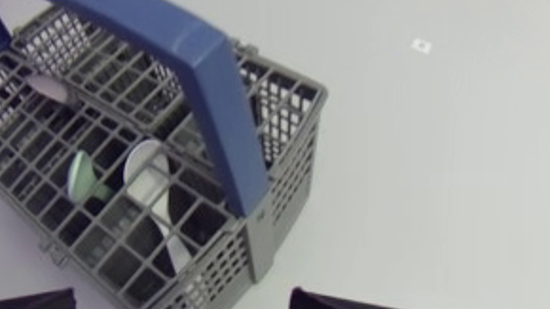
Find the depth of the spot at column 152, row 217.
approx. 7.4 inches
Find the depth of the spot at column 59, row 287.
approx. 11.3 inches
Find the depth of the spot at column 241, row 127.
approx. 5.8 inches
